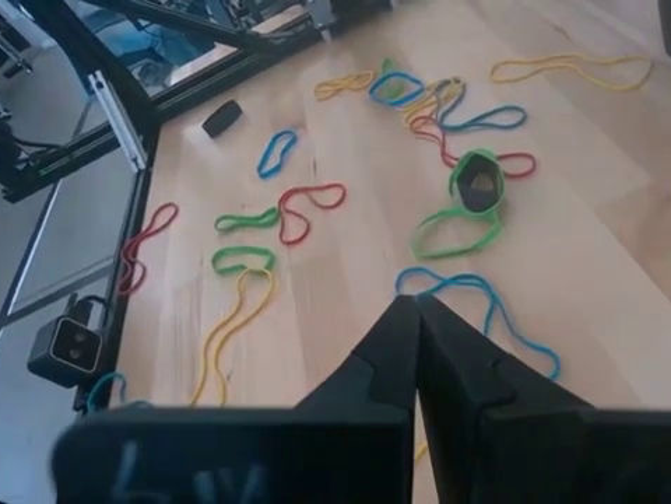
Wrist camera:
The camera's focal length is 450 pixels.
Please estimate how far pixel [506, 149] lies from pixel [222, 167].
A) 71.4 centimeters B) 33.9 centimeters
B
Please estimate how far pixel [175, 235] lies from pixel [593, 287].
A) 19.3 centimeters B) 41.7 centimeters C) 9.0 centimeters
B
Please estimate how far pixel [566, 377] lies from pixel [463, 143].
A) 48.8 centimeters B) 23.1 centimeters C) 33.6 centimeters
B
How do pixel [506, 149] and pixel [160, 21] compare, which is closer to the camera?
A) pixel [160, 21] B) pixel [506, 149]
B
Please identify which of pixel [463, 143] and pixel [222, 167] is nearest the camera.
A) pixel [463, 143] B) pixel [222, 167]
A
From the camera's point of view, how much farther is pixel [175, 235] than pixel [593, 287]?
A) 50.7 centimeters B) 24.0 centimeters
B
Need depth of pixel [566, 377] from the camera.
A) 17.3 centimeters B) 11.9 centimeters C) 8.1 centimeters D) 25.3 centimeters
D
